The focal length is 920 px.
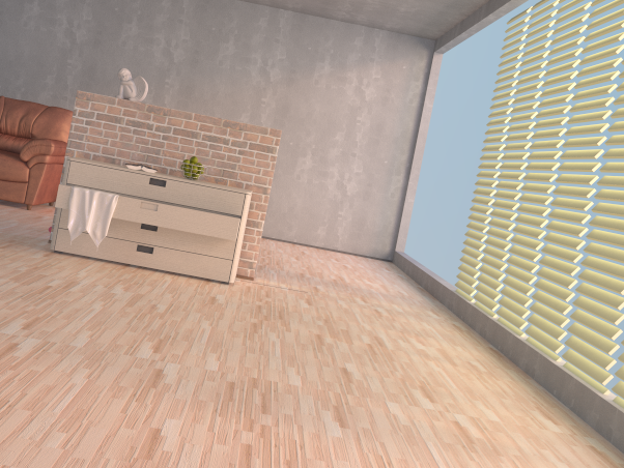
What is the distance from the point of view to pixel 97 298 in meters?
4.58

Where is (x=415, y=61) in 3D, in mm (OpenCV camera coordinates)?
(1123, -1880, 9934)

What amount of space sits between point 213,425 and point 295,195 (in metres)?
7.21

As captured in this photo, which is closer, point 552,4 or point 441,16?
point 552,4

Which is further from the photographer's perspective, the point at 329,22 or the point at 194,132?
the point at 329,22

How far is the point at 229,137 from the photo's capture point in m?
6.29

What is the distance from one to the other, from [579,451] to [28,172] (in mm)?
6032

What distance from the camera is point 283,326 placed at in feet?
15.7

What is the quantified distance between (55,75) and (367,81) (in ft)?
11.0

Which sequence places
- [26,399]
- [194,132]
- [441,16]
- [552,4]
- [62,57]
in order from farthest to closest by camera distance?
[62,57]
[441,16]
[194,132]
[552,4]
[26,399]

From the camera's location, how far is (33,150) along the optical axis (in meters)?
8.11

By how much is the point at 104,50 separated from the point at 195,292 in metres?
5.22

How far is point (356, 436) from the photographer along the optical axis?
302cm

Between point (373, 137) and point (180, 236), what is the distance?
4503 mm

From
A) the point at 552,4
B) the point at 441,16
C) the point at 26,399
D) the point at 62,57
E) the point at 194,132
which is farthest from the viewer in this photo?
the point at 62,57

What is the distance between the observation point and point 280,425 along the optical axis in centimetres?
299

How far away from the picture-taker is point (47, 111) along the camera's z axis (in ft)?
29.1

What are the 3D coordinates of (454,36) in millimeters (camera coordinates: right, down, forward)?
(1374, -1903, 8778)

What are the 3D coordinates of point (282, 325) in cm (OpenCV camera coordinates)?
(-15, 48, 482)

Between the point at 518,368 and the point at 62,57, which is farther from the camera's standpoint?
the point at 62,57

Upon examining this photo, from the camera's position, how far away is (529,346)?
4825mm

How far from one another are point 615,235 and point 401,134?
6.06 metres

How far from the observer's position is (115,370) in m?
3.28
